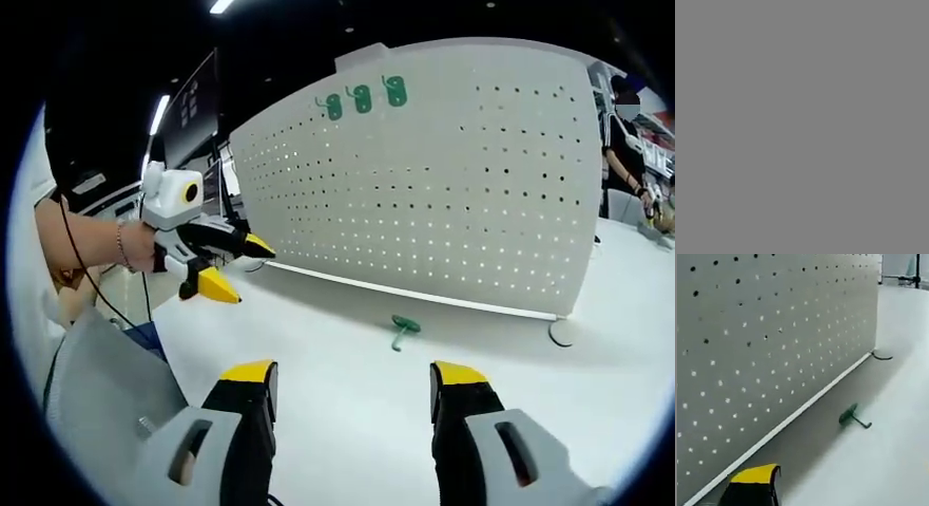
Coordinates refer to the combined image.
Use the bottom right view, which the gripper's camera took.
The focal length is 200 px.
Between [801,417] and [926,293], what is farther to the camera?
[926,293]

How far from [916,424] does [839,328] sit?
223mm

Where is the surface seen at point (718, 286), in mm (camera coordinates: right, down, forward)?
(-96, -94, 180)

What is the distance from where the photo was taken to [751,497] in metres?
0.075

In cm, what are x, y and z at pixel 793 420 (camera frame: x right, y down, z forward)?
(-1.8, 6.8, 33.8)

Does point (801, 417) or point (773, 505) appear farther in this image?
point (801, 417)

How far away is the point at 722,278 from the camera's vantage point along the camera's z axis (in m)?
0.178

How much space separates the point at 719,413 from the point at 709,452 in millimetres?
57

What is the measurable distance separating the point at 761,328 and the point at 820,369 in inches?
6.06

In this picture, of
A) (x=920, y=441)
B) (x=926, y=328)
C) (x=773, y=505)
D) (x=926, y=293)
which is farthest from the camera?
(x=926, y=293)

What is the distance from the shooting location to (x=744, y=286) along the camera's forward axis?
20.1 cm

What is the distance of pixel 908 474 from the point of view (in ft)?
0.682

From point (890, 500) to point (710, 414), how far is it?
0.237m

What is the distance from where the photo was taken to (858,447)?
10.46 inches

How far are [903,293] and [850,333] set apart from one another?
124.0 cm

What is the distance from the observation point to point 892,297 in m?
1.105

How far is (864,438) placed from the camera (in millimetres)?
277

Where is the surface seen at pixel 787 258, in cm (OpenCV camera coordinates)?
(-3.0, -15.6, 22.3)

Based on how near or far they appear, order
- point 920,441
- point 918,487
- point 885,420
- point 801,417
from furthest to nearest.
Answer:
point 801,417 → point 885,420 → point 920,441 → point 918,487

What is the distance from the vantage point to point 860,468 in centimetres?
23.6

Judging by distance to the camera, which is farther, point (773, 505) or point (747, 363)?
point (747, 363)

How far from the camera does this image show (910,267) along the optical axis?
1.561 metres

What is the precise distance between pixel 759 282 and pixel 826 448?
0.789 ft
